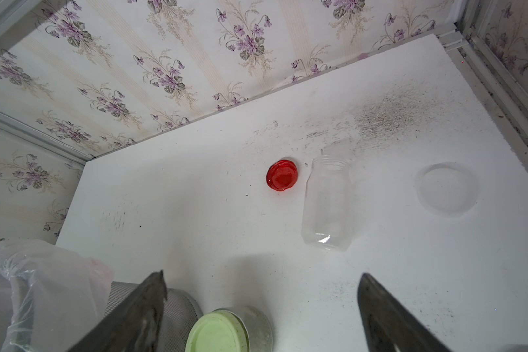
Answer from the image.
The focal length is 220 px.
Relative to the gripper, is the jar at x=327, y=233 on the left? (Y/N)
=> N
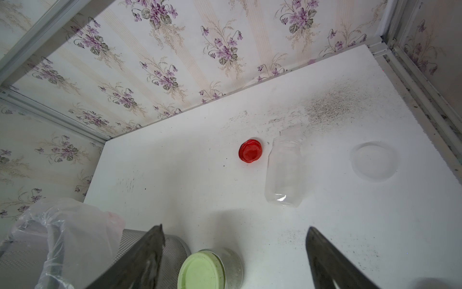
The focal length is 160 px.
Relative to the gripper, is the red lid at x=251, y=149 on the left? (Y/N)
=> N
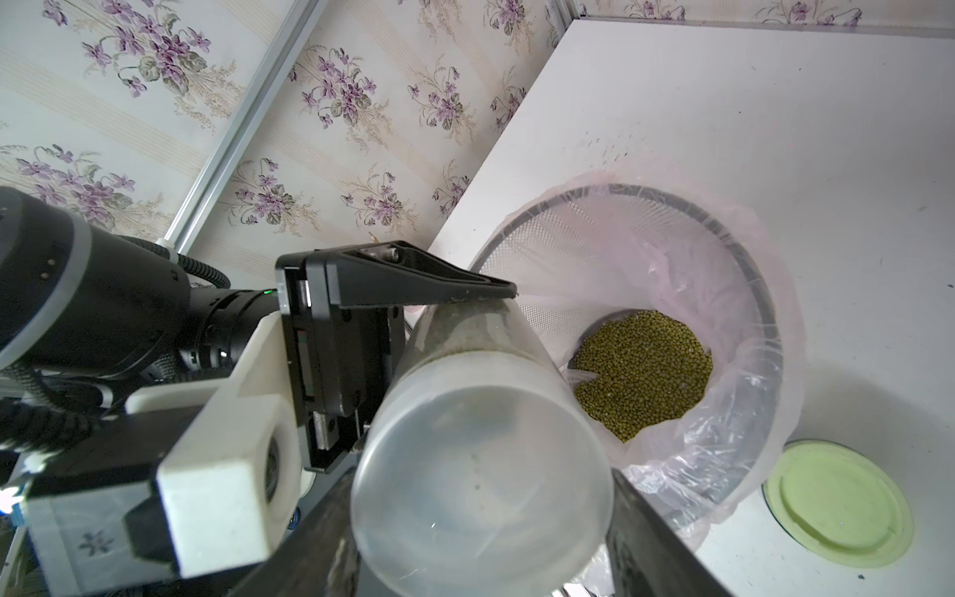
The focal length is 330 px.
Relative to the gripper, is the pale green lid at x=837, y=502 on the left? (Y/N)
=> N
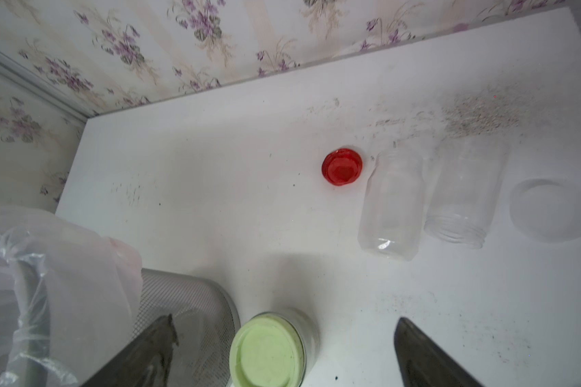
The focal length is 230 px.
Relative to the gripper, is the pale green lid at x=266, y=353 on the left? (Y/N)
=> Y
